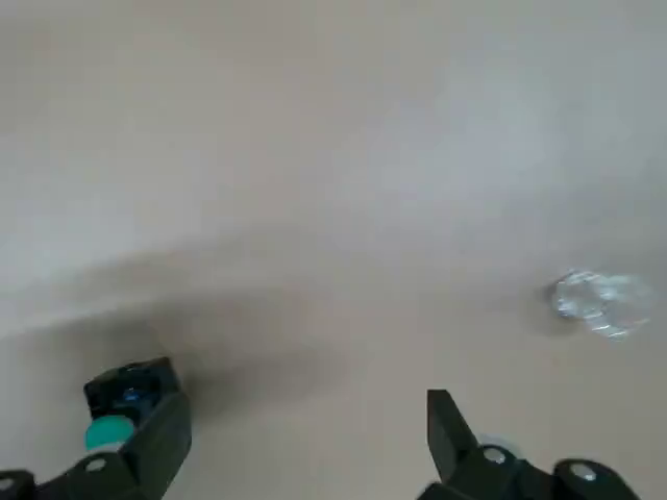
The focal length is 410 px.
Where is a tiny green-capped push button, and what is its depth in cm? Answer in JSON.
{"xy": [112, 429], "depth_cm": 35.3}
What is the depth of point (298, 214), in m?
0.40
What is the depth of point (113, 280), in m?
0.40
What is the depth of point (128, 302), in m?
0.40
